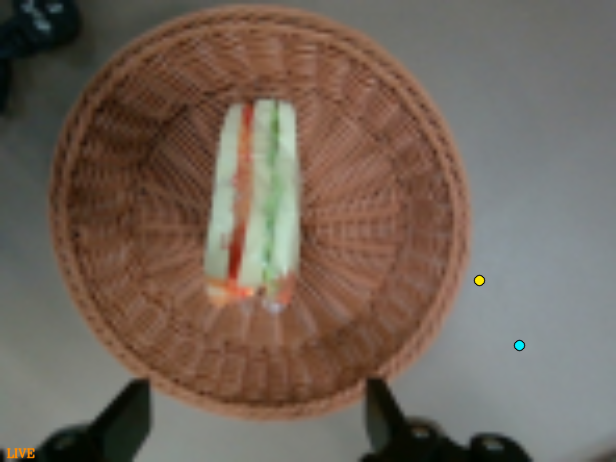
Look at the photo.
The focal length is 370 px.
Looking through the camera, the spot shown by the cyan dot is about 34 cm away.
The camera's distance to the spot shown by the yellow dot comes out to 32 cm.
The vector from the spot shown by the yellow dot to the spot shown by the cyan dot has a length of 7 cm.
